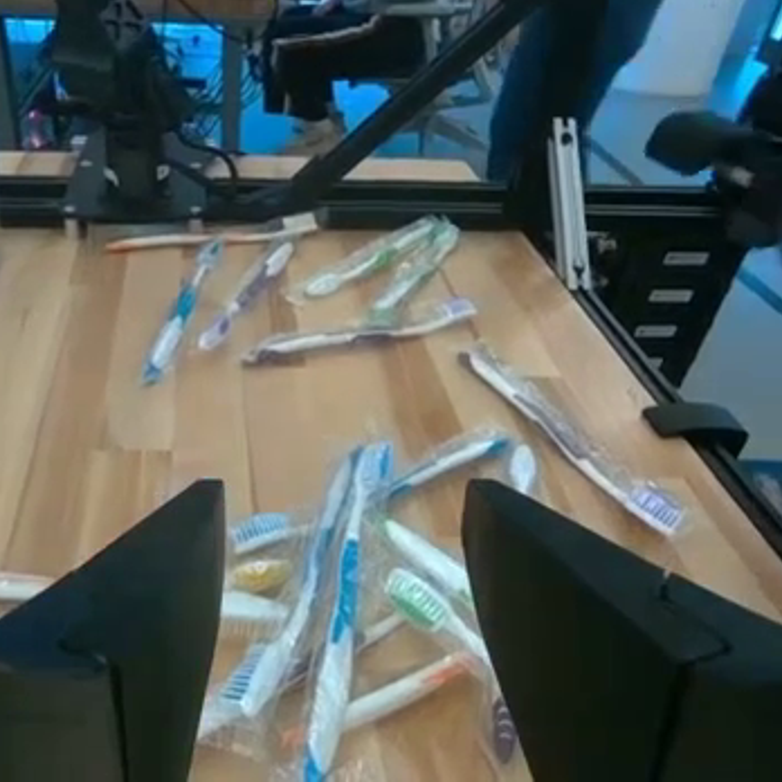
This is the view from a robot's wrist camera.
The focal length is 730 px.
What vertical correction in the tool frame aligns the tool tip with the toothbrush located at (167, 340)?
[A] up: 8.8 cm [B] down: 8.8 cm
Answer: B
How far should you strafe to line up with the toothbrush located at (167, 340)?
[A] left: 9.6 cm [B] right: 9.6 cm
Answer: A
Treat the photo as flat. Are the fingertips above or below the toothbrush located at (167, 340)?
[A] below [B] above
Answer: A
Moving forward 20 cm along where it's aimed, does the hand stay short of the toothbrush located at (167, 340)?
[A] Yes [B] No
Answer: A
